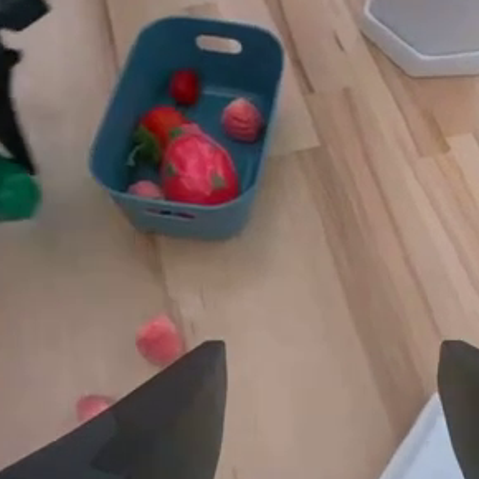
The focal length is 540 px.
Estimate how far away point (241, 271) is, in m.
0.36
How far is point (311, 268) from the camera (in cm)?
36.5
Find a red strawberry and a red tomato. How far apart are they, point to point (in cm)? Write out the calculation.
Red strawberry: pixel (164, 119), depth ≈ 36.8 cm
Red tomato: pixel (200, 177), depth ≈ 33.5 cm
Difference in the image plane ≈ 5.5 cm
Depth difference = 36.8 − 33.5 = 3.3 cm
Total distance = √(difference in the image plane² + depth difference²) = √(5.5² + 3.3²) = 6.4 cm
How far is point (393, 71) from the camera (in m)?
0.45
